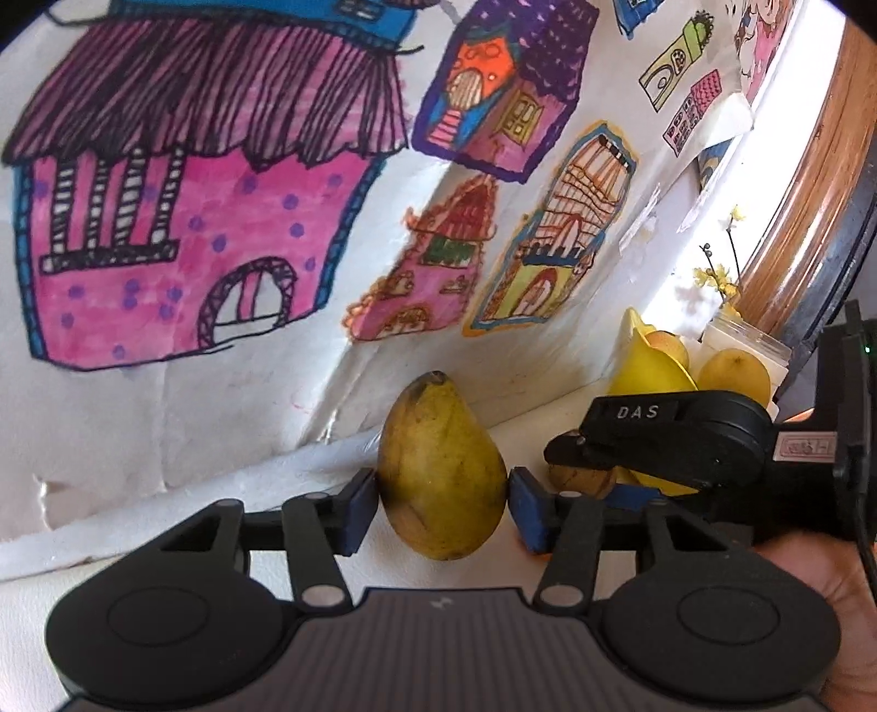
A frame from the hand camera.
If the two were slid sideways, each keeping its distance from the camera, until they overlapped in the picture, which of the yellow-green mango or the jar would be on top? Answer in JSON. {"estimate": "the yellow-green mango"}
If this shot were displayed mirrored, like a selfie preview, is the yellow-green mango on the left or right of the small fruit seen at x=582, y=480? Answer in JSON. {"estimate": "right"}
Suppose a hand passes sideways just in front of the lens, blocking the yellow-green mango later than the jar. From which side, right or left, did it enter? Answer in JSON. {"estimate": "right"}
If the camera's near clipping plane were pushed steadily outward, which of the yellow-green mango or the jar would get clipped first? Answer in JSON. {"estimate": "the yellow-green mango"}
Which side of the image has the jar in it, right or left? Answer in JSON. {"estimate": "right"}
